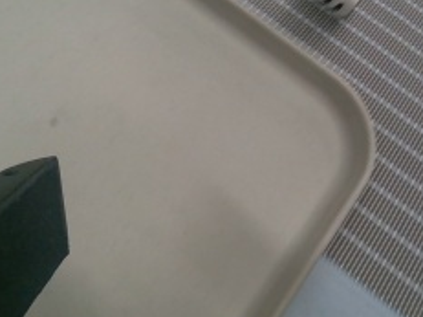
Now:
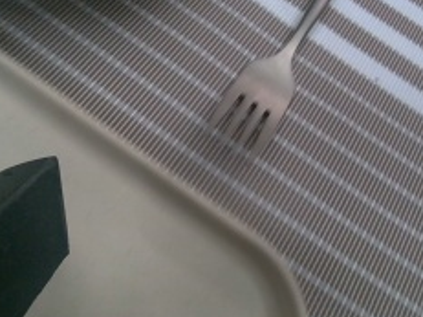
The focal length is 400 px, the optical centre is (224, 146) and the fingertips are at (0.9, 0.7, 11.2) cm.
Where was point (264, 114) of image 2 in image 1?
[338, 5]
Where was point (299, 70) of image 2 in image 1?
out of view
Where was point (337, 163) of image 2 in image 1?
[397, 49]
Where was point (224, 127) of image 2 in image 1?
[307, 13]
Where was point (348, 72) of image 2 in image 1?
out of view
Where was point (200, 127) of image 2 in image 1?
[289, 11]
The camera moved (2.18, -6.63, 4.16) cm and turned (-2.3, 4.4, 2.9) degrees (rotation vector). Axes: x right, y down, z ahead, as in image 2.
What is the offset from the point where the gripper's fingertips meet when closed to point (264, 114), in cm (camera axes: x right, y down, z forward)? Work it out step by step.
In image 1: (338, 5)
Lens distortion: small
With the camera's turn undone = (338, 5) rotated by (2.3, -4.4, -2.9) degrees = (299, -15)
Shift in y = -15 - 114 = -129 px
Pixels from centre = -15 - 146 = -161 px
Depth = (focal length · move down - pixels from centre · move ahead) / shift = (400 · (-6.63) - (-161) · 4.16) / (-129) = (-2652 - (-669.76)) / (-129) = -1982.24 / (-129) = 15.4 cm
Right of the camera = (x - centre x) · depth / focal length = (264 - 224) · 15.4 / 400 = 1.5 cm
Down from the camera = (y - centre y) · depth / focal length = (114 - 146) · 15.4 / 400 = -1.2 cm
Offset = (right, down, depth) - fingertips = (1.5, -1.2, 15.4) - (0.9, 0.7, 11.2) = (0.6, -1.9, 4.2) cm
Is that point where the fingertips would close? no
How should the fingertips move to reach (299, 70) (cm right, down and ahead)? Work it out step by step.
In image 1: out of view, so can't triangulate
Depth by eye ≈ 16.7 cm
Right of the camera = (x - centre x) · depth / focal length = (299 - 224) · 16.7 / 400 = 3.1 cm
Down from the camera = (y - centre y) · depth / focal length = (70 - 146) · 16.7 / 400 = -3.2 cm
Offset = (right, down, depth) - fingertips = (3.1, -3.2, 16.7) - (0.9, 0.7, 11.2) = (2.2, -3.9, 5.5) cm
Is that point where the fingertips would close? no
